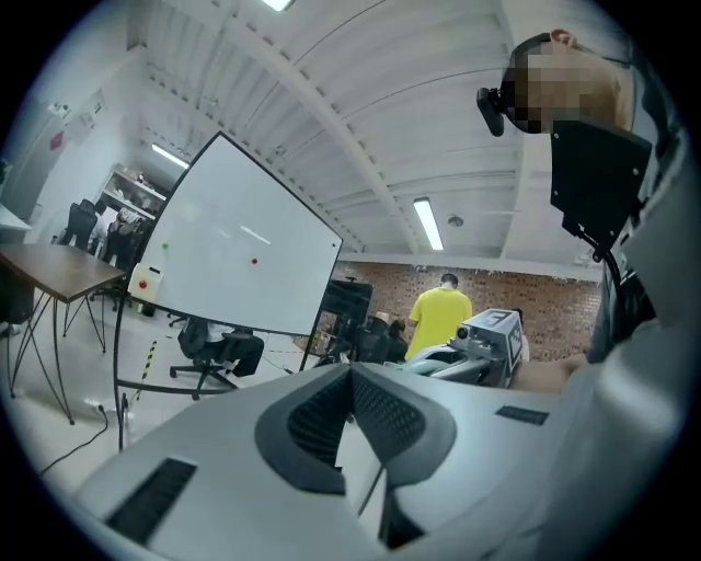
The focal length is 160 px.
The z-distance from the camera to the spot at pixel column 274, row 265 is 3.8 feet.
Comparing how far the spot at pixel column 483, row 272 and the spot at pixel column 455, row 317 are from the camera, the farther is the spot at pixel column 483, row 272.
From where the picture was taken, the spot at pixel column 420, row 279 is about 12.7 feet away.
The camera depth at the spot at pixel column 357, row 256 is 16.7 feet.
From the lens, the spot at pixel column 222, row 201 is about 2.6 feet away.
